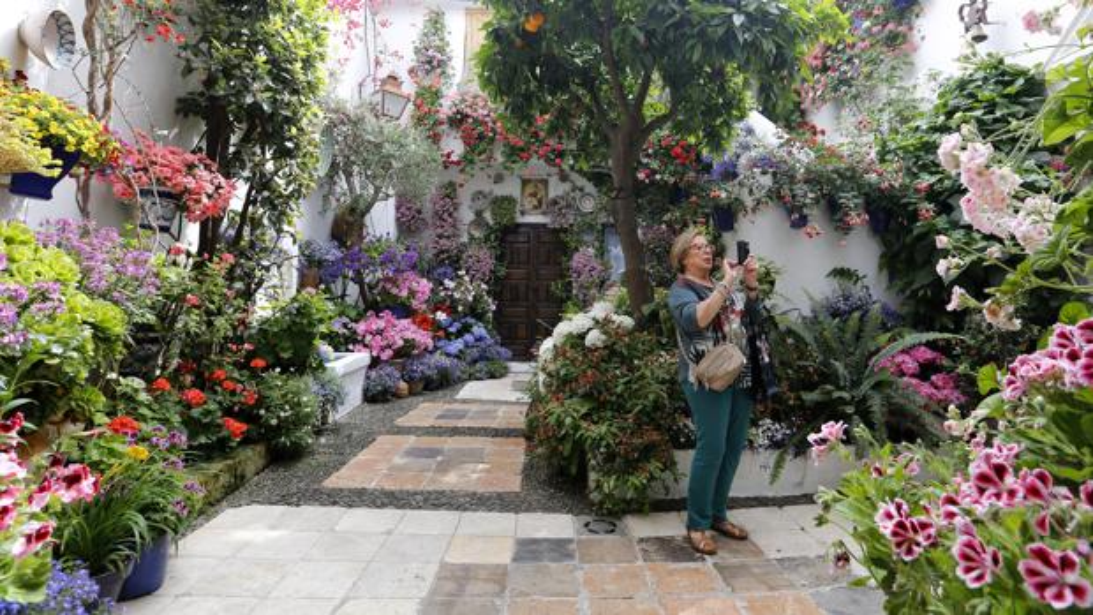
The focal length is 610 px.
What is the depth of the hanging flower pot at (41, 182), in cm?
267.2
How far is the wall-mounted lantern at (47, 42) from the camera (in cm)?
302.1
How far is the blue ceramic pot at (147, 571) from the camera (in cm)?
232.8
